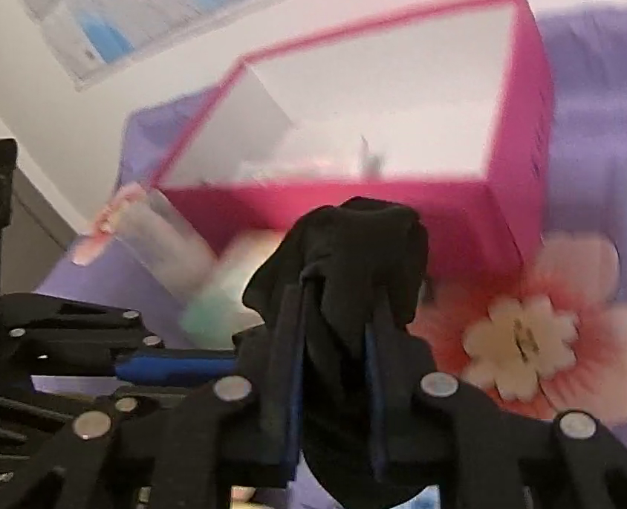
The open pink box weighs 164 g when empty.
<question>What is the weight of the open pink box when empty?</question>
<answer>164 g</answer>
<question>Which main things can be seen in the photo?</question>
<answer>A pink box, black cloth, floral purple fabric and a gripper</answer>
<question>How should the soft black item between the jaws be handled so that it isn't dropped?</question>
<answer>Keep the jaws closed firmly on the bunched fabric while lifting and moving it.</answer>
<question>Identify the one closer to the camera: the spot at pixel 345,297 or the point seen at 544,328.</question>
<answer>the spot at pixel 345,297</answer>
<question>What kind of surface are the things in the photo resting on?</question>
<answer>They are resting on a purple fabric with a large flower pattern.</answer>
